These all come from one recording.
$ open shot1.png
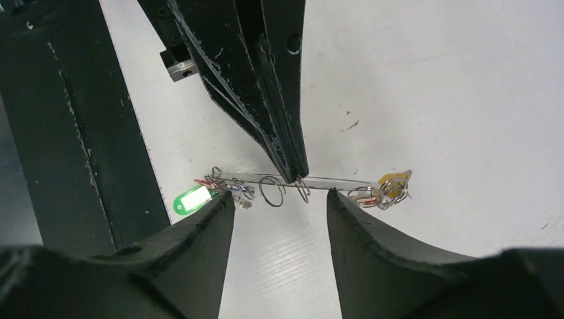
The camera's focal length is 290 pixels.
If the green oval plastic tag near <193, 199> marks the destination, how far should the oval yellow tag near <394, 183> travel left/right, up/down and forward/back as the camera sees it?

Left 0.227m, then down 0.016m, then back 0.020m.

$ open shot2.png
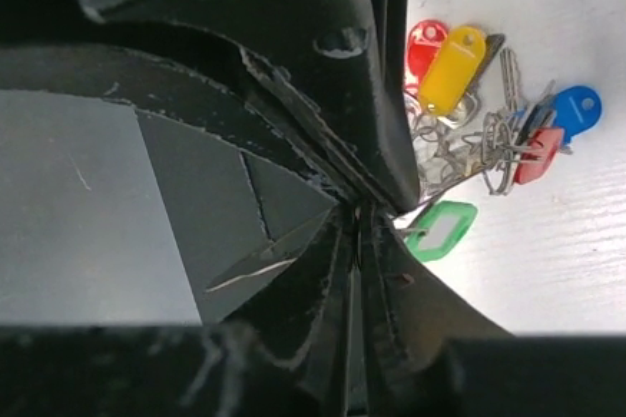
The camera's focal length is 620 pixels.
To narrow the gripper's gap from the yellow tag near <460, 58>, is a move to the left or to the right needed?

Right.

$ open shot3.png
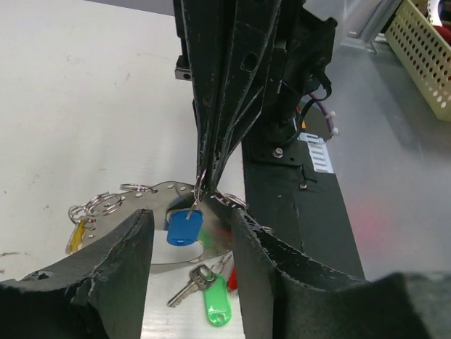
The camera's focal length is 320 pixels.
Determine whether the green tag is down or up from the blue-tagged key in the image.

Down.

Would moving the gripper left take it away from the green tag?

Yes.

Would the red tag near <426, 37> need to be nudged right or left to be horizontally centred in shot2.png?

Left.

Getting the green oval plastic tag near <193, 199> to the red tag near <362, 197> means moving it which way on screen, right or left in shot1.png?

Right.

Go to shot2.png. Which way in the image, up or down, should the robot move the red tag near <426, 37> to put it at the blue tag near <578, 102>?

Down.

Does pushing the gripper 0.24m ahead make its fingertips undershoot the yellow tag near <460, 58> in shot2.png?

No.

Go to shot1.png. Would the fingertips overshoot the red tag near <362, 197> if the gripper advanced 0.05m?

No.

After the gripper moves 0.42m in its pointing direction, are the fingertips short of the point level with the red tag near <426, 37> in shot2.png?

No.

